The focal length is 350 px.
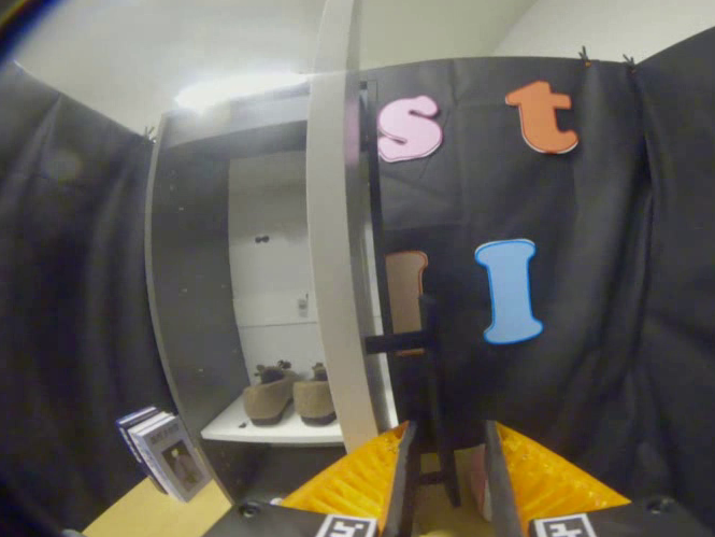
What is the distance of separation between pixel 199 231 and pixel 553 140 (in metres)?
0.84

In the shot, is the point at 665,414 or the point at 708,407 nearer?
the point at 708,407

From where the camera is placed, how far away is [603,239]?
0.68 m

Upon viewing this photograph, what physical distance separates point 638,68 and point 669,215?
1.744 ft

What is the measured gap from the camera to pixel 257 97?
1.543ft

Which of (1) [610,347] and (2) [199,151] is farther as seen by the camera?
(1) [610,347]

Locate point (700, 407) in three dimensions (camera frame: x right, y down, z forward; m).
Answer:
(0.705, 0.349, 0.424)

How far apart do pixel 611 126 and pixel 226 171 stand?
3.127ft

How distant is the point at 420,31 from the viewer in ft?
5.97

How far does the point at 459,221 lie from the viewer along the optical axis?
826mm

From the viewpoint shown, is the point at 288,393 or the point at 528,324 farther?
the point at 528,324

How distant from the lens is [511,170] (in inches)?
30.64

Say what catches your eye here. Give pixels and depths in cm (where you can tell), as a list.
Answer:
- shelf (271,432): 48.5 cm
- shoe cabinet (196,284): 60.9 cm
- black door handle (435,392)
- white cabinet door (335,241)

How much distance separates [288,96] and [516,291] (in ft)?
2.25

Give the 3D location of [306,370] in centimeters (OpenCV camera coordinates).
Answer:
(-12.6, 26.1, 77.5)

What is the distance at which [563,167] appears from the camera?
736mm

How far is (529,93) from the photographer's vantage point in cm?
75.7

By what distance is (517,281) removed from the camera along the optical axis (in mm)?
776
